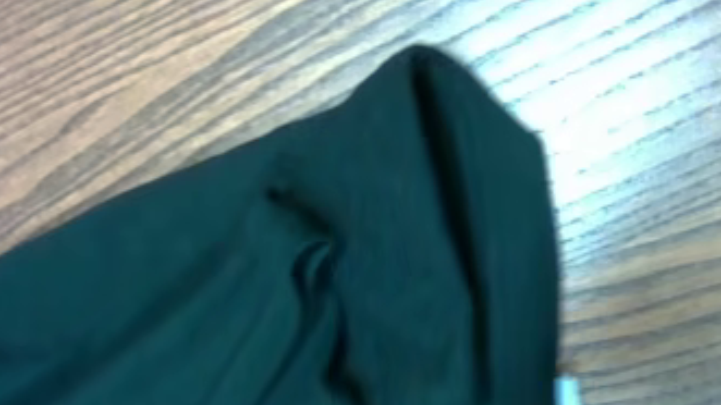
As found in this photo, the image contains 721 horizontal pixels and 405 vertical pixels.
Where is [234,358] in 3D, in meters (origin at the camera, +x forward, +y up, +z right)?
(0.257, -0.056, -0.044)

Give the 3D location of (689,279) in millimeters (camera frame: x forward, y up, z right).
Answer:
(215, -25, 106)

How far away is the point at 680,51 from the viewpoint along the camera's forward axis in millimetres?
217

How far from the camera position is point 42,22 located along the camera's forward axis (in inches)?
11.65

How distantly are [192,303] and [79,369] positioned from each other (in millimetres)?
57

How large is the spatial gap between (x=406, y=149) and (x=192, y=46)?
0.09 metres

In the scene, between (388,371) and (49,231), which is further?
(49,231)

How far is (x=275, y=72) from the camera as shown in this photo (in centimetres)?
26.3

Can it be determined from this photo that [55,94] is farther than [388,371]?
Yes

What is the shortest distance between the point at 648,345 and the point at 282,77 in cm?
15.8

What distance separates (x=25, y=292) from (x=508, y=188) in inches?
7.51

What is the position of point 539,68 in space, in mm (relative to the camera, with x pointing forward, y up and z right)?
(232, 44, 60)

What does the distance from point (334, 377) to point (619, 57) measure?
145 millimetres

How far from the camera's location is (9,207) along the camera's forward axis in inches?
11.87

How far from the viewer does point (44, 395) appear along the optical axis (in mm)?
286

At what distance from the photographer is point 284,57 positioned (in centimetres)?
26.2

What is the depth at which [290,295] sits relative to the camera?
25.1 cm

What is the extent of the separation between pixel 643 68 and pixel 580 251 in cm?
6.3

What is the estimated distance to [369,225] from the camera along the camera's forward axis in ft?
0.79

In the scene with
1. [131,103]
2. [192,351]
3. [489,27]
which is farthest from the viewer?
[131,103]

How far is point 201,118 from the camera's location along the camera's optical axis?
27.3 centimetres

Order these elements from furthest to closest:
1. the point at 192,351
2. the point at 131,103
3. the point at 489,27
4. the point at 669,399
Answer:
the point at 131,103
the point at 192,351
the point at 489,27
the point at 669,399

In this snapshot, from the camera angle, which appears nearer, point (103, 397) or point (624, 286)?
point (624, 286)
